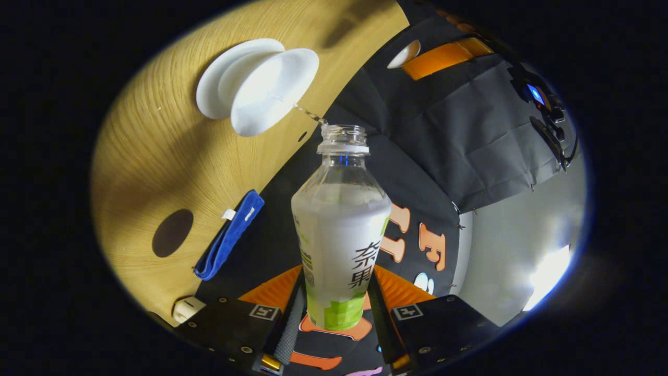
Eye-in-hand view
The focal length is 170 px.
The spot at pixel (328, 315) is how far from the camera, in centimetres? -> 10.3
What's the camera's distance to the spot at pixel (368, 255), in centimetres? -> 8.6
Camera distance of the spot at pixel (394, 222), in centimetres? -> 79.3
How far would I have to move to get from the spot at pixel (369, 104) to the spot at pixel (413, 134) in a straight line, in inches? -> 12.4
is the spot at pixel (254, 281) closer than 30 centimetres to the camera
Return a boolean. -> false
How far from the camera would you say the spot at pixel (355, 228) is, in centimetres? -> 7.5
